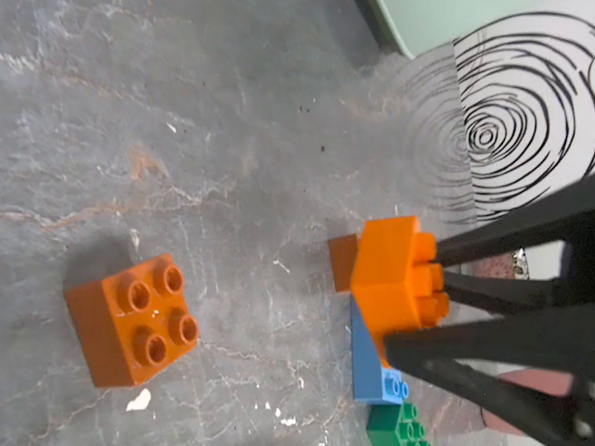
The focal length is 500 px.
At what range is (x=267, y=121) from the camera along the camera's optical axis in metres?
0.280

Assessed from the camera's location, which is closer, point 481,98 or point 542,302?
point 542,302

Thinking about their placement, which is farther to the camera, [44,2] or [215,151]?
[215,151]

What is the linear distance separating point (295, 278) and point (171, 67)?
0.120 metres

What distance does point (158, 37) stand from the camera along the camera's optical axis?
8.28 inches

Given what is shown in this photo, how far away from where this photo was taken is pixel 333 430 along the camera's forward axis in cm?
27.7

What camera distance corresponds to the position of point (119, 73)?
186 millimetres

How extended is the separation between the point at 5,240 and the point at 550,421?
183mm

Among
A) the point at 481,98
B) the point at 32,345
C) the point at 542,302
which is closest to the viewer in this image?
the point at 32,345

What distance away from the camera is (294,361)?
0.254 metres

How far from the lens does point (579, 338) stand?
0.151 metres

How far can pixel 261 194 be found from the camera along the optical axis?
25.7cm

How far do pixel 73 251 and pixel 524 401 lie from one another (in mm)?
160

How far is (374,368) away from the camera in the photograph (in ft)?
1.000

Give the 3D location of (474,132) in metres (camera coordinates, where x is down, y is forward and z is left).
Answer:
(-0.123, 0.828, -0.258)

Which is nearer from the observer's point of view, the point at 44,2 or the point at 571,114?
the point at 44,2

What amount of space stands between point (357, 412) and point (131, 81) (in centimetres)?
22.2

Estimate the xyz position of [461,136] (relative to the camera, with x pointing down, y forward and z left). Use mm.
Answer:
(-109, 769, -223)

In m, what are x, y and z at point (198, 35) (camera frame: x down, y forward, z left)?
(-0.080, 0.237, 0.048)

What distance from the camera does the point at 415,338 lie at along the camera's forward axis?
0.593 feet

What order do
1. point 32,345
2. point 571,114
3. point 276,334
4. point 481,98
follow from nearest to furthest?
point 32,345, point 276,334, point 571,114, point 481,98

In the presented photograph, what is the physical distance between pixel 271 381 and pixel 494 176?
2.139ft

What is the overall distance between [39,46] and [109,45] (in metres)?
0.032
